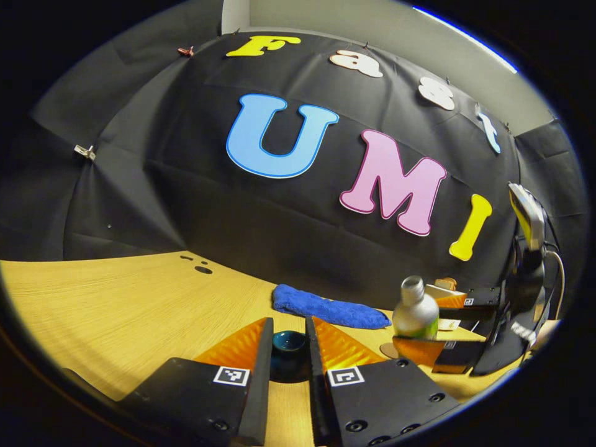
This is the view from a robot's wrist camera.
From the viewpoint, the coaster near (388, 349) is farther than the teacup lid near (289, 343) by approximately 7.2 in.
The range from the camera to pixel (295, 181) is 22.7 in.
The range from the camera to pixel (148, 162) is 20.1 in.
Pixel (310, 290) appears at a camera distance of 23.7 in.
Along the camera's viewing axis, pixel (158, 168) is 20.8 in out.
